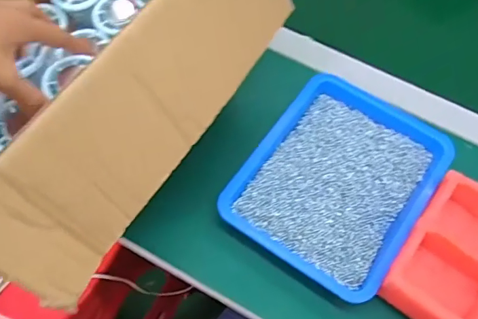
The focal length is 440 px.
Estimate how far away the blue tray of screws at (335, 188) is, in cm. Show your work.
Opposite edges: (380, 100), (287, 263)
Real size ≈ 20.2 cm
Size in the image = √((380 − 287)² + (263 − 100)²) = 188 px
Distance from the camera = focal length × real size / size in the image = 440 × 20.2 / 188 = 47.3 cm
